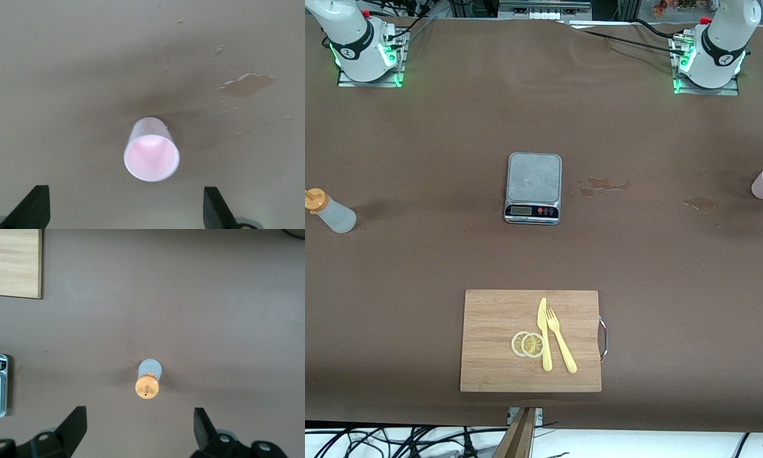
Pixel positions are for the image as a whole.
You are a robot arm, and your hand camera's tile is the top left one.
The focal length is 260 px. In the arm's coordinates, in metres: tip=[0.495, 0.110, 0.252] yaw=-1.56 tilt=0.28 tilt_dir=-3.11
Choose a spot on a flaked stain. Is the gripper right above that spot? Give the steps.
Flaked stain: pixel (249, 84)
Where the gripper would land: (135, 73)
Offset right in the picture: about 0.182 m
Offset up in the picture: about -0.023 m
Picture right, in the arm's axes = (cos(yaw), sin(yaw)) = (cos(-1.56), sin(-1.56)) = (0.011, -1.000)
Picture up, in the arm's axes = (-sin(yaw), cos(yaw)) = (1.000, 0.011)
Move = offset right * picture right + offset up * picture up = 0.182 * (0.011, -1.000) + (-0.023) * (1.000, 0.011) = (-0.021, -0.182) m
Target = tip + move = (0.495, 0.110) + (-0.021, -0.182) = (0.474, -0.072) m
Length of the move = sqrt((-0.021)^2 + (-0.182)^2) = 0.183 m
Lined up (within 0.02 m)? 0.183 >= 0.02, so no
